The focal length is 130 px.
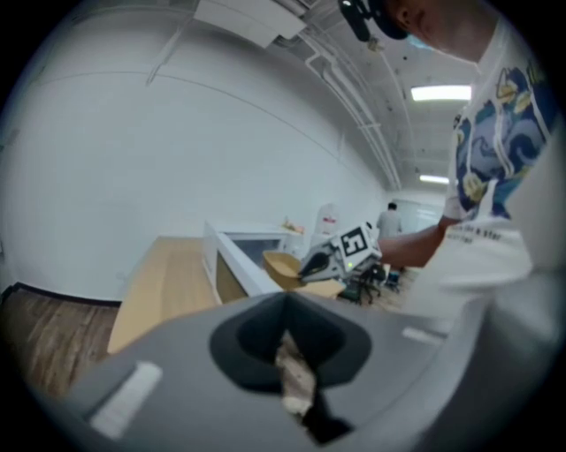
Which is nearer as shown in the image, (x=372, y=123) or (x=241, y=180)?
(x=241, y=180)

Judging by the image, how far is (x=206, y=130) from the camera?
0.883 m

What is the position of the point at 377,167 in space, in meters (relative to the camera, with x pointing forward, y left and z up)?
(3.718, -3.103, 2.004)

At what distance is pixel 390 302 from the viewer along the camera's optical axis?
5.781ft

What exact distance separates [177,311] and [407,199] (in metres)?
6.760

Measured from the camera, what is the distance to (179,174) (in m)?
0.865

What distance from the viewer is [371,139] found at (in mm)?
2054

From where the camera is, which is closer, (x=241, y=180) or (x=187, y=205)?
(x=187, y=205)

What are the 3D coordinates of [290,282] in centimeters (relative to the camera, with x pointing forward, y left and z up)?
(31.7, -1.5, -13.8)

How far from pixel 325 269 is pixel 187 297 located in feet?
1.623

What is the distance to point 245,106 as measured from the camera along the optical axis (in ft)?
3.293

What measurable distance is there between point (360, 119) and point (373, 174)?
98.29 inches

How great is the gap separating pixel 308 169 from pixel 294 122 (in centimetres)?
63.5

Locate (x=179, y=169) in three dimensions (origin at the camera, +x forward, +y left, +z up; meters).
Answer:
(0.850, 0.840, 0.463)

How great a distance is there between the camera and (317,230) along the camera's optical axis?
82.89 inches

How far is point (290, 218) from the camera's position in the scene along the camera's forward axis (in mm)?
1732

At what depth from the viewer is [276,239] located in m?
0.689

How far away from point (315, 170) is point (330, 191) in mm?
527

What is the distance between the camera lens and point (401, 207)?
4.444 metres

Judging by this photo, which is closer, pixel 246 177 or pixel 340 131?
pixel 246 177

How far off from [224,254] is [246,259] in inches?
3.66

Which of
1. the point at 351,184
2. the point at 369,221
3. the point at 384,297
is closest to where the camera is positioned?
the point at 384,297

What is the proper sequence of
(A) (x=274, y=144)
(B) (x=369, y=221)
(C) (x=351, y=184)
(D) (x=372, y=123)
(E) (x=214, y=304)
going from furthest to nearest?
(B) (x=369, y=221), (C) (x=351, y=184), (D) (x=372, y=123), (A) (x=274, y=144), (E) (x=214, y=304)
